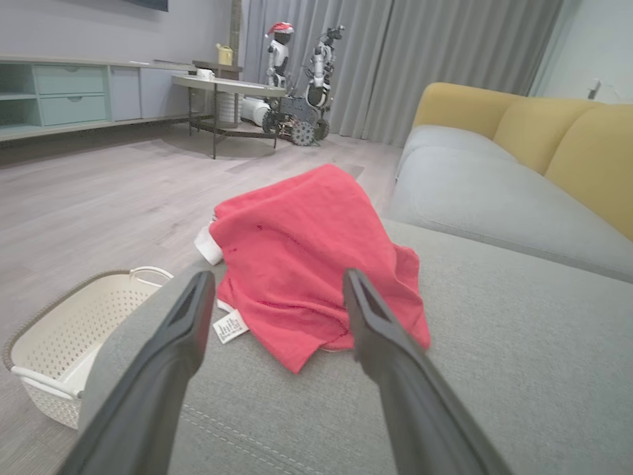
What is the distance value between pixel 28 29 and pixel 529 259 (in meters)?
2.472

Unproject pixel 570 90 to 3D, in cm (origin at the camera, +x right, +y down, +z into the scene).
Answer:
(170.7, -99.6, 235.9)

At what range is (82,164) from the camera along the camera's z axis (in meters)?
1.601

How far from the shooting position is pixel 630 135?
1.079 m

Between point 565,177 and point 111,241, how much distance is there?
1735mm

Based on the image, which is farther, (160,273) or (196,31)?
(196,31)

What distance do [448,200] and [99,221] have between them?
3.806 feet

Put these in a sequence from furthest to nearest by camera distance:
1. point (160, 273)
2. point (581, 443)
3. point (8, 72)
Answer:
point (8, 72) > point (160, 273) > point (581, 443)

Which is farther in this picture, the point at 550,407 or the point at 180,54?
the point at 180,54

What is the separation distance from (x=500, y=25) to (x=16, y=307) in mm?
4037

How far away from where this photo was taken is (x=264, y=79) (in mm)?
3694

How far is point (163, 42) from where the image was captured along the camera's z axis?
2.519 metres

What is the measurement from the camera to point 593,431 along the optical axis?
260 mm

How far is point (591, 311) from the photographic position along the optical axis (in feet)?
1.330

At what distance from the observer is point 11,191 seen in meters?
1.188

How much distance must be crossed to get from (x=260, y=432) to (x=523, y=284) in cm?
38.2

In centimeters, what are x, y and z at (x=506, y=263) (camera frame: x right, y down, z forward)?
(27.2, 3.8, 49.3)

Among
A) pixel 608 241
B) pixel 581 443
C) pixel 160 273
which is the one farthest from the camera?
pixel 608 241

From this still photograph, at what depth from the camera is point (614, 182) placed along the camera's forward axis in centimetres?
106.9

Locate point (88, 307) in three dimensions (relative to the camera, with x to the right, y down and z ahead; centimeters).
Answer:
(-47.8, 14.7, 61.5)

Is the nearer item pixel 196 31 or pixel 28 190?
pixel 28 190

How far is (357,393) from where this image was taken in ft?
0.849

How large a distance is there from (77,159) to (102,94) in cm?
42.2
